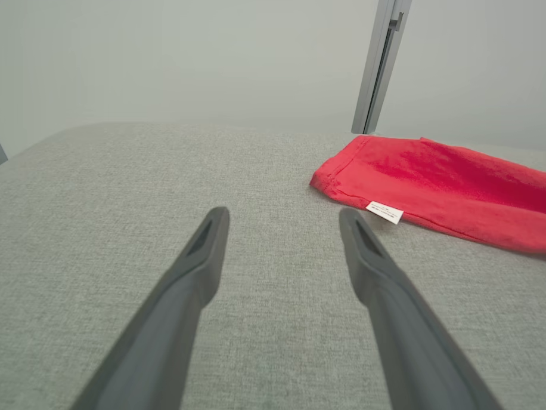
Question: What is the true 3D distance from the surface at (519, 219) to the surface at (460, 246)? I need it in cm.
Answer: 5.4 cm

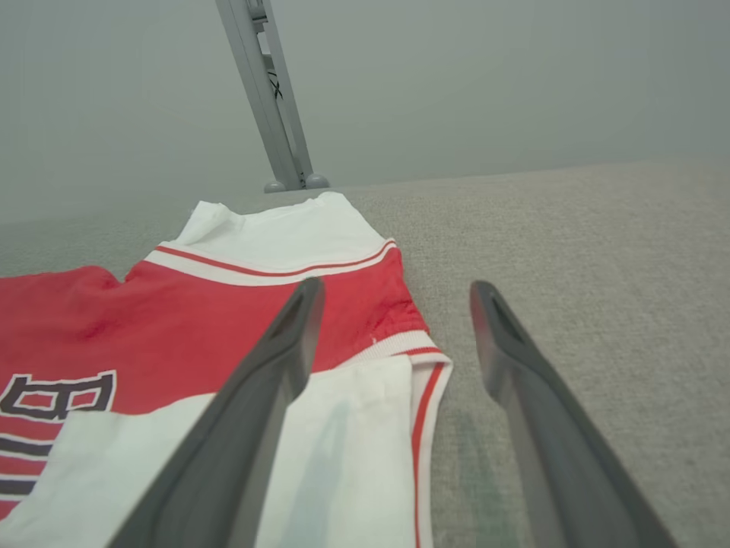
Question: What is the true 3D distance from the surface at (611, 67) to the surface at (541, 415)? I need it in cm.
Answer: 59.8 cm

